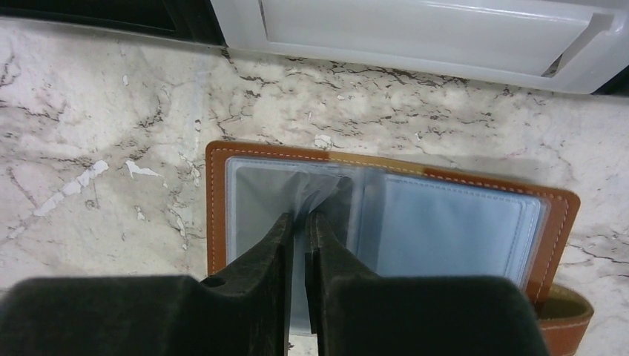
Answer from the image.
### how far left or right do the fingers have to go to be in line with the thin pale sheet located at <315, 194>
(Unit: m) Digits only. Count right as positive.
0.006

### Relative to my fingertips, how far to the side is the card holder located at <445, 222>, in m? Digits only. Positive means right.
0.065

### how much further forward from the fingertips to the thin pale sheet located at <315, 194>
(Unit: m) Digits only.
0.009

